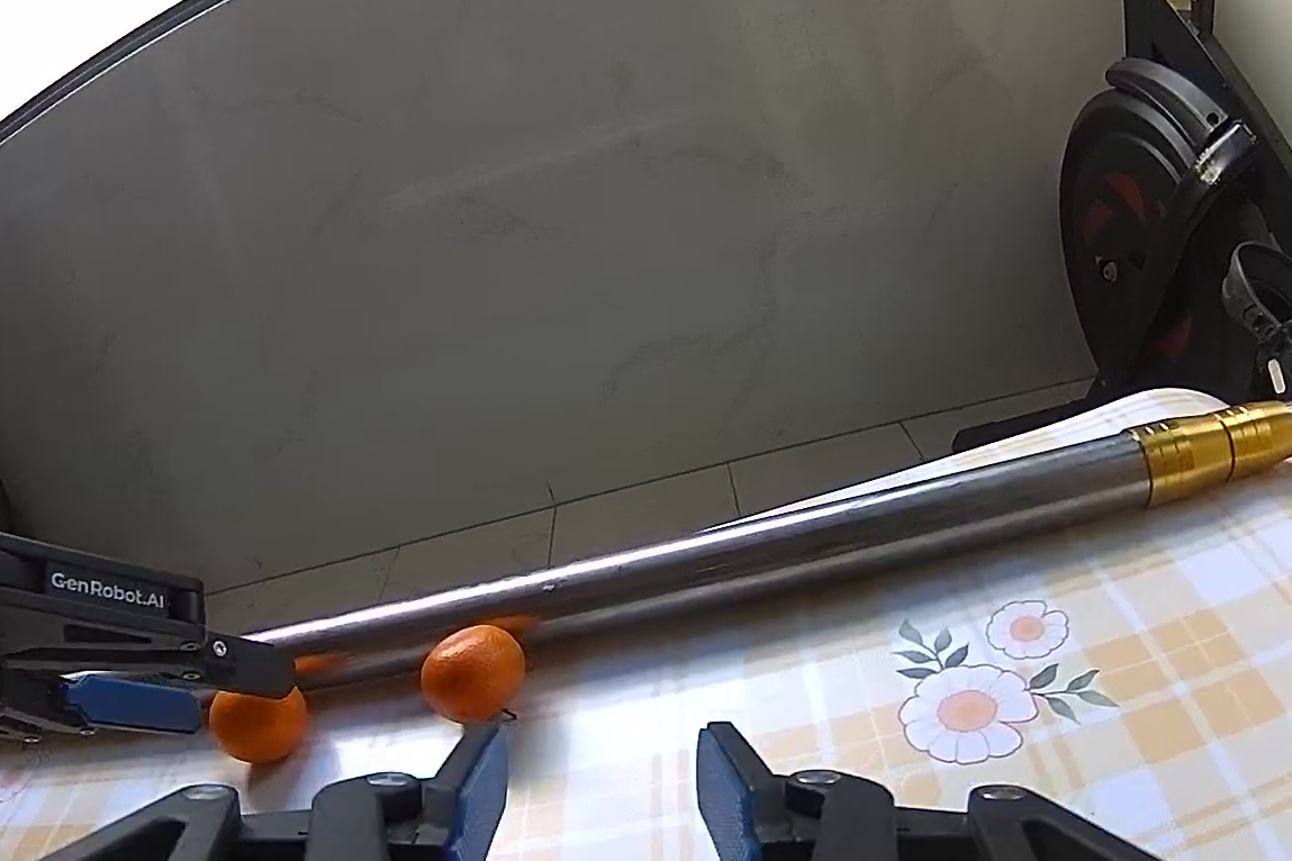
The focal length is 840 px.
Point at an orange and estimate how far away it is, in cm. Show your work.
Position in the image: (471, 672)
Opposite edges: (436, 710), (511, 635)
Span in the image = sqrt((511 - 436)^2 + (710 - 635)^2) = 106 px
Actual span: about 3.5 cm
Depth = focal length * actual span / span in the image = 840 * 3.5 / 106 = 27.7 cm
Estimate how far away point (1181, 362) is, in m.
0.780
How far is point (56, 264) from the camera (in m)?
1.175
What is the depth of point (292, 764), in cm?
28.5
